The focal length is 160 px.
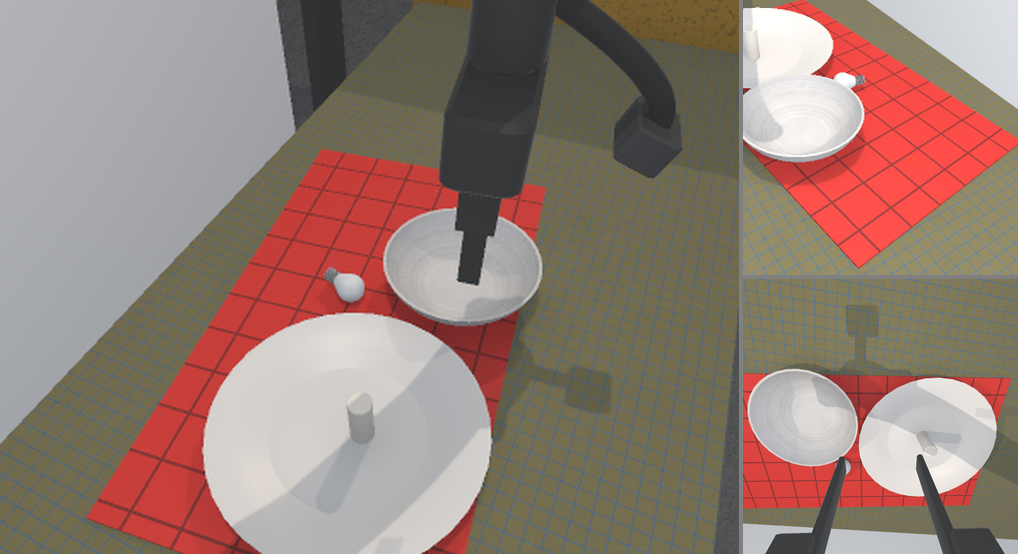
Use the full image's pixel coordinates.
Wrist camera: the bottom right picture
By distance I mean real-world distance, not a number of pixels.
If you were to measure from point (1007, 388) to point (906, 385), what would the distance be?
17.0cm

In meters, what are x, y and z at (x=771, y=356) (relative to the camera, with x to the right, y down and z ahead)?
(-0.157, -0.086, 0.234)

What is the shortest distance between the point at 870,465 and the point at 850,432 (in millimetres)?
77

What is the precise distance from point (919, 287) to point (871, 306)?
0.07 meters

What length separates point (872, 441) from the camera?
0.28 m

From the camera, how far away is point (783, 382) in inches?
8.97

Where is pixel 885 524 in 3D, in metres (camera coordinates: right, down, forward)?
(0.012, 0.258, 0.388)

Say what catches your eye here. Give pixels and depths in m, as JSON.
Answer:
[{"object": "plate", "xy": [946, 424], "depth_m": 0.279}, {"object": "bowl", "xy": [802, 417], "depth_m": 0.266}, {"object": "cylinder", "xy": [926, 444], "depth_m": 0.246}]

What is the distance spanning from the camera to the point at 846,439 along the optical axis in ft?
0.86

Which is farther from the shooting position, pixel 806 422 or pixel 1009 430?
pixel 1009 430

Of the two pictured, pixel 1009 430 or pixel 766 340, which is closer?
pixel 766 340

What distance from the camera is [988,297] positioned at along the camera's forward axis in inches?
8.45

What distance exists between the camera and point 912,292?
0.688ft

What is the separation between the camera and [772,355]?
0.23 m

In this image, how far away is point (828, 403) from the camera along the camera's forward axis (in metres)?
0.26

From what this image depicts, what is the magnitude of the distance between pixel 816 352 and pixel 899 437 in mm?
187

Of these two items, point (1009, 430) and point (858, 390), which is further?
point (1009, 430)

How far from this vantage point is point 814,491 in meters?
0.34
